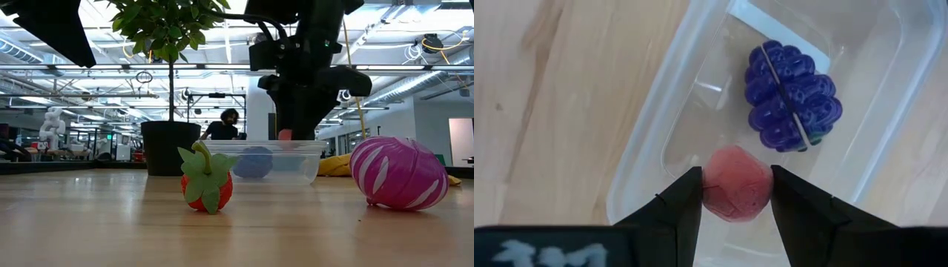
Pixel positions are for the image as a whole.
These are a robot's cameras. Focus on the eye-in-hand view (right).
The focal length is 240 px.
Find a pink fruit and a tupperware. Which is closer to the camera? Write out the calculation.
Pink fruit: at (736, 183), depth ≈ 9.3 cm
Tupperware: at (652, 141), depth ≈ 14.9 cm
Comparison: 9.3 < 14.9
Closer to the camera: pink fruit
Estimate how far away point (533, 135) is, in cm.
13.3
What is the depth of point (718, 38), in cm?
14.7
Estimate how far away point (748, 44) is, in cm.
15.2
